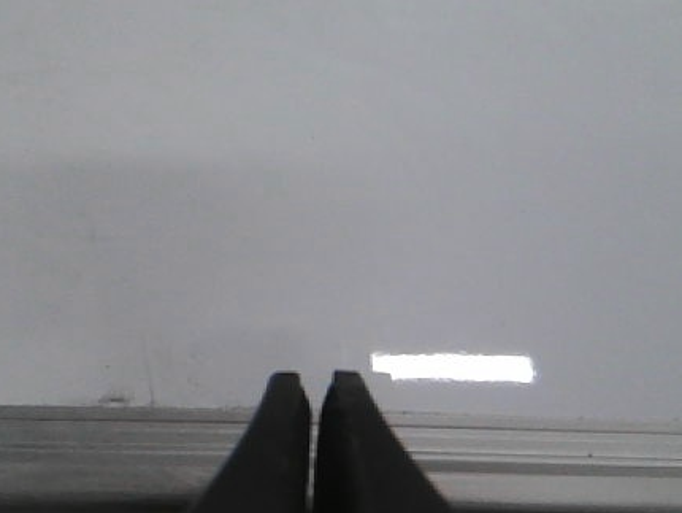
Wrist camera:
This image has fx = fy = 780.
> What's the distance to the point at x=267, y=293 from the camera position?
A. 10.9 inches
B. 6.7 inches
B.
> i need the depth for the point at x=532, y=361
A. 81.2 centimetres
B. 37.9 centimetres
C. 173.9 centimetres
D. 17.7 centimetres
D.
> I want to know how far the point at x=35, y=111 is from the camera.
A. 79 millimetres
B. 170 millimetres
B.
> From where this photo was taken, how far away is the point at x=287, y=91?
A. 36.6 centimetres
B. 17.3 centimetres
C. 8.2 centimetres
B.
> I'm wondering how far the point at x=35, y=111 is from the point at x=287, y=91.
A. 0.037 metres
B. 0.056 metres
B.
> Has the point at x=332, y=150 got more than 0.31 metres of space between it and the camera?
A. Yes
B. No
B.
